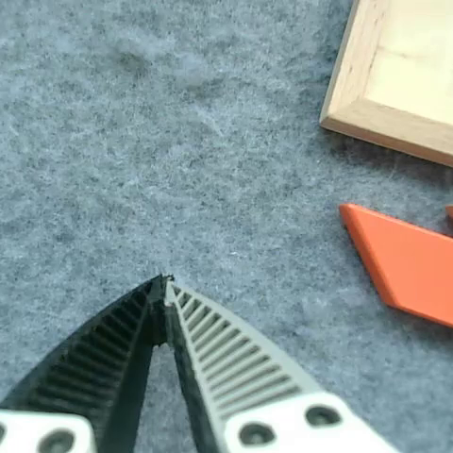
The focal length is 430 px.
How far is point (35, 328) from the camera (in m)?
0.134
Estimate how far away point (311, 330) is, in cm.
13.4
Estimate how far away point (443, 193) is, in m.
0.137
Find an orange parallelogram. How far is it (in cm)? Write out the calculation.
Pixel: (425, 273)
Edge pixels: (402, 309), (429, 230)
Apparent size = √((429 − 402)² + (309 − 230)²) = 83 px
Actual size ≈ 2.5 cm
Depth = focal length × actual size / apparent size = 430 × 2.5 / 83 = 13.0 cm
